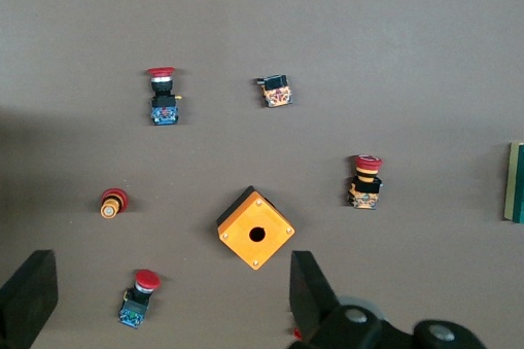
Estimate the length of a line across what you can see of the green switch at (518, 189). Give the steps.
Real span: about 12.1 cm
Opposite edges: (518, 142), (518, 222)
Span in the image = 222 - 142 = 80 px
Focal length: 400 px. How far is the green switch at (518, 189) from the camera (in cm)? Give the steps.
Distance = focal length * real span / span in the image = 400 * 12.1 / 80 = 60.5 cm
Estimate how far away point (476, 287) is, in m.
0.633
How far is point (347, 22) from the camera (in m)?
0.571
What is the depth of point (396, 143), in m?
0.598
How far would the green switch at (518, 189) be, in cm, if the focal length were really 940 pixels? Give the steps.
Distance = focal length * real span / span in the image = 940 * 12.1 / 80 = 142.2 cm
